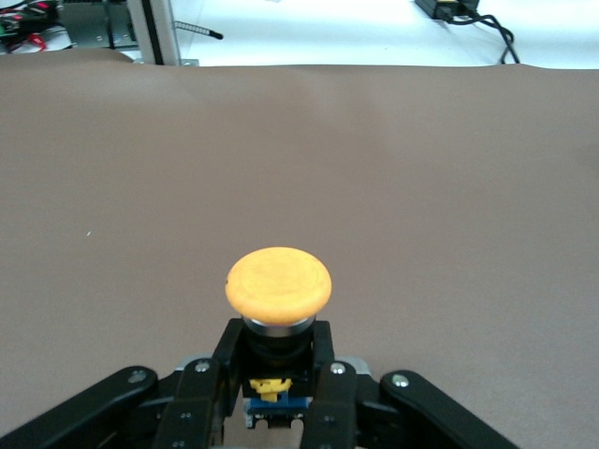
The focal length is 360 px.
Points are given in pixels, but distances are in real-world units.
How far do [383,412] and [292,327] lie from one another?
37 mm

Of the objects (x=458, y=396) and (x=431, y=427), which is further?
(x=458, y=396)

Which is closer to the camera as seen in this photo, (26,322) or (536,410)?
(536,410)

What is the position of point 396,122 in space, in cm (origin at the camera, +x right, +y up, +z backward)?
(10.5, 11.9, -40.6)

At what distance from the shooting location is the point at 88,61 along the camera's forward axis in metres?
0.457

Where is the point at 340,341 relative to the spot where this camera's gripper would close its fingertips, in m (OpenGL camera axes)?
(0.034, -0.008, -0.059)

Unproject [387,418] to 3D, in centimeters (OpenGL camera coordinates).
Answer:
(2.5, -5.6, -10.5)

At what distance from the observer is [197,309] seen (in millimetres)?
234

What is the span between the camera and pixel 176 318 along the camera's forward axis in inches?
8.99

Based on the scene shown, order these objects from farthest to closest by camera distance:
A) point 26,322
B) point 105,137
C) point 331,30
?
point 331,30, point 105,137, point 26,322

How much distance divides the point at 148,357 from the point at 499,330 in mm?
219

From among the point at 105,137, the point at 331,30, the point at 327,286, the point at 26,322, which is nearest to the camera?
the point at 327,286

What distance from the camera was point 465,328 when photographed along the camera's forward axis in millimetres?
234

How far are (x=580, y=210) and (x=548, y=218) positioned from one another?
3.7 cm

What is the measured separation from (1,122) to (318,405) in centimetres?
44.1

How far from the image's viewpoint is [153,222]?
11.17 inches

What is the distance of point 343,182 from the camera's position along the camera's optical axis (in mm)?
328

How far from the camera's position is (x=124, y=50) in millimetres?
521

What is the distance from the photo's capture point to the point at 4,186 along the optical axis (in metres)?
0.302

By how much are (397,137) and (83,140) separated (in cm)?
31.7

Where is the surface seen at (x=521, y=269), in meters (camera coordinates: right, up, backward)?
(0.164, -0.031, -0.270)

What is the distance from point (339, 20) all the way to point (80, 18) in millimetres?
411

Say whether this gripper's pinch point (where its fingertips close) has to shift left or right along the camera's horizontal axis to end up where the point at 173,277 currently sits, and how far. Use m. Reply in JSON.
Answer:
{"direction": "left", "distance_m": 0.078}

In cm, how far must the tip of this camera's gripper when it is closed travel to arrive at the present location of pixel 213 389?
6.5

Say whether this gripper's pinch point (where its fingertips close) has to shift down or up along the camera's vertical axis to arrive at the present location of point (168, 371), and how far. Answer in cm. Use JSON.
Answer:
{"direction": "down", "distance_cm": 1.9}

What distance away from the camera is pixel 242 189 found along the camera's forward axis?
31.5 centimetres

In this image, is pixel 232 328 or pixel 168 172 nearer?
pixel 232 328
